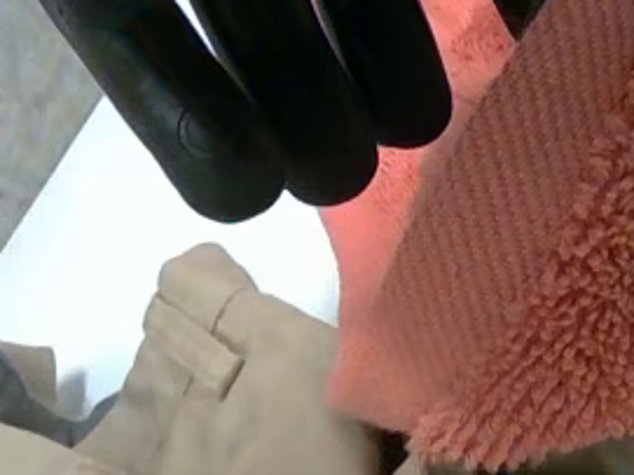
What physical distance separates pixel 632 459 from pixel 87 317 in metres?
0.332

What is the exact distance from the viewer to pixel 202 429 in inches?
10.55

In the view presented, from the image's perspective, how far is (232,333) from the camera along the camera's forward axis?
0.899 ft

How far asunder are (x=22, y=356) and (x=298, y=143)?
24.0 cm

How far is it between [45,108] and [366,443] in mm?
491

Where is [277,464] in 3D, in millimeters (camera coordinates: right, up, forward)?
(-7, -41, 169)

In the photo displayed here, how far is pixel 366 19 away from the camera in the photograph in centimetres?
13.2

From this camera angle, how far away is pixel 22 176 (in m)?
0.610

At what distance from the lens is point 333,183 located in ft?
0.423

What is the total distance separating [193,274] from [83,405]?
111mm

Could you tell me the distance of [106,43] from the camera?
0.381ft

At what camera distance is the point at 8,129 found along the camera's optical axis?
1.963ft

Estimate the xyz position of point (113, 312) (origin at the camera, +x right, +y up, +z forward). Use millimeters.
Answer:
(-87, -32, 416)

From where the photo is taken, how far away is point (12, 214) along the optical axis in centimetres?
61.4

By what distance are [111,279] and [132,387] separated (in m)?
0.136

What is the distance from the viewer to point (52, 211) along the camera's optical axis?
553 mm

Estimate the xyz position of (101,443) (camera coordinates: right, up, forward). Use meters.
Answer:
(-0.066, -0.064, 0.301)

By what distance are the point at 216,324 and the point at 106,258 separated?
0.617ft
